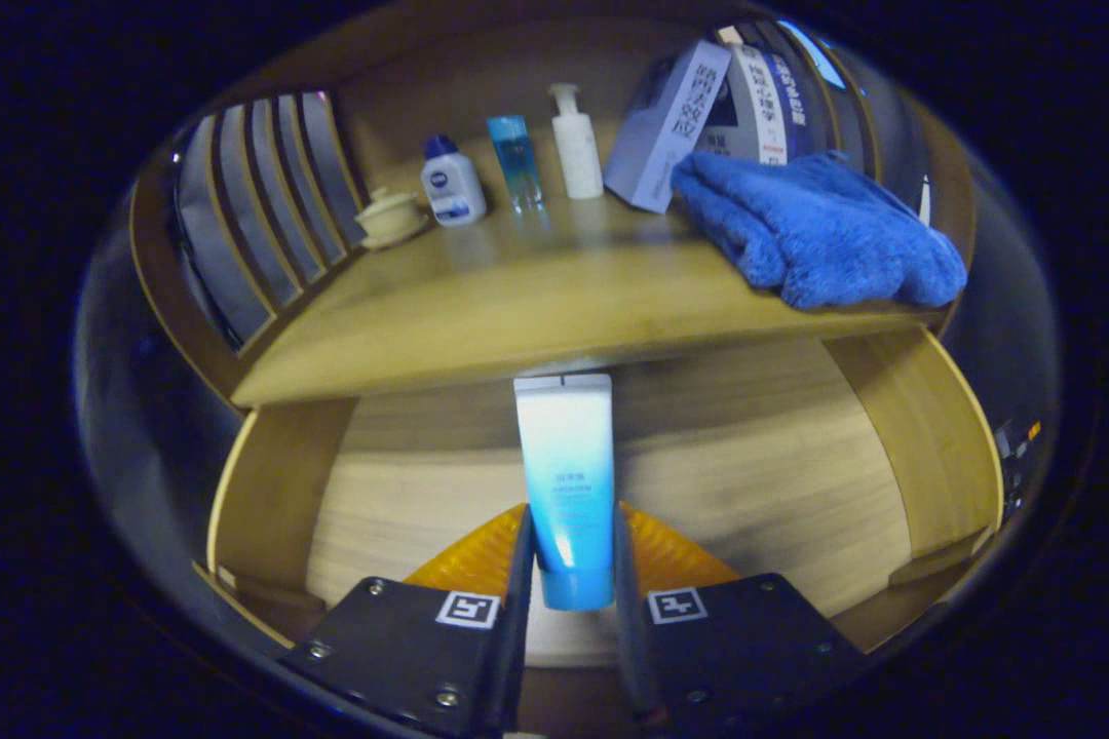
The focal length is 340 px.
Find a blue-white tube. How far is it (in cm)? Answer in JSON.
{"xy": [568, 482], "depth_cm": 13.7}
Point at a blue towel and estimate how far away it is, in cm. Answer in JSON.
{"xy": [817, 231], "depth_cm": 11.0}
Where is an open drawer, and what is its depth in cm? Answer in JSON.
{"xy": [730, 482], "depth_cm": 21.4}
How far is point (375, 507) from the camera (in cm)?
22.7
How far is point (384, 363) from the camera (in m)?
0.16
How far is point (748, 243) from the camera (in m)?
0.14
